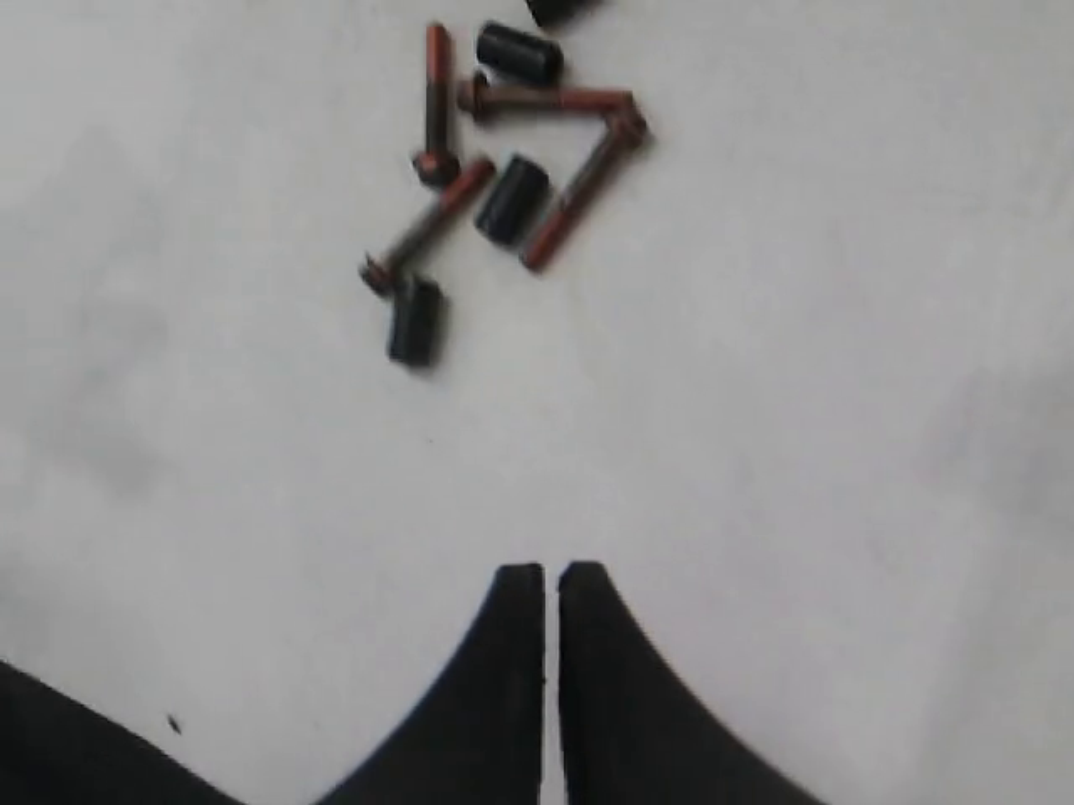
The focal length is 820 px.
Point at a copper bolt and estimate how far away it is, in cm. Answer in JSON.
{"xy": [479, 99], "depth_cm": 34.8}
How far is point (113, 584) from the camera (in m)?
0.388
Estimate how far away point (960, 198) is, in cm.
29.6
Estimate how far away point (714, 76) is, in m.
0.333
